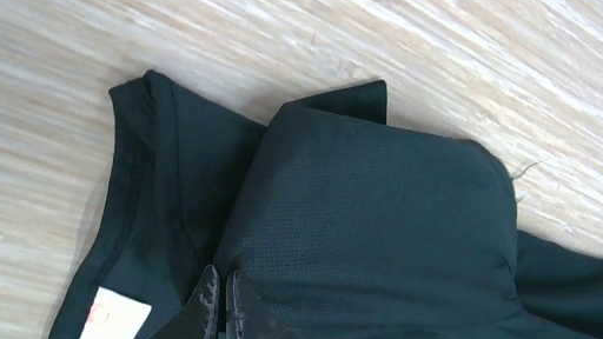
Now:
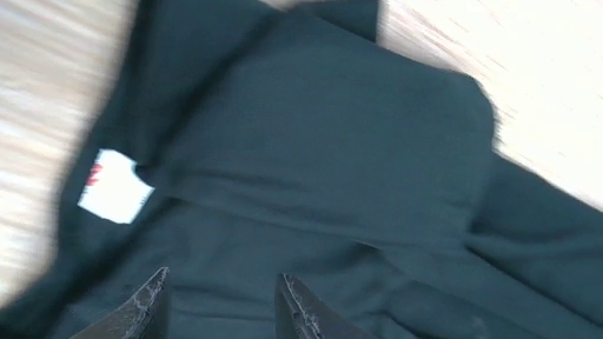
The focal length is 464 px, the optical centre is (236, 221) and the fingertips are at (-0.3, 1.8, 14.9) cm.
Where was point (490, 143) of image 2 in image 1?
[512, 200]
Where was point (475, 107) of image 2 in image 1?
[482, 165]
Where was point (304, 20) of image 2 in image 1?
[294, 113]
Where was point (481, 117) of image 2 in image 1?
[491, 173]
